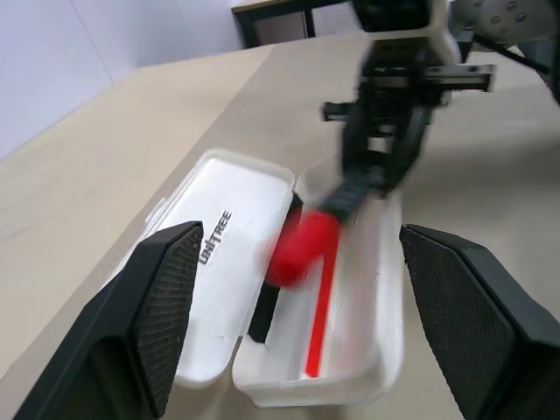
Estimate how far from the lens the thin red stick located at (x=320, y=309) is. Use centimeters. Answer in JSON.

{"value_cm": 20.7}

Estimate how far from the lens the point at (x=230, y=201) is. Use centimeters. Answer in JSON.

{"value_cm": 22.8}

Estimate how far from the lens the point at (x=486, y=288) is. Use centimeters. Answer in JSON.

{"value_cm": 6.5}

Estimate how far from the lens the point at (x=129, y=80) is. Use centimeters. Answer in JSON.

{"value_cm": 85.0}

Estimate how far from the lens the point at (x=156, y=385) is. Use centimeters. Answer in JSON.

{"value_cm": 6.7}

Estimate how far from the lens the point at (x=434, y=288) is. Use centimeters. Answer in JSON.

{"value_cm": 8.3}

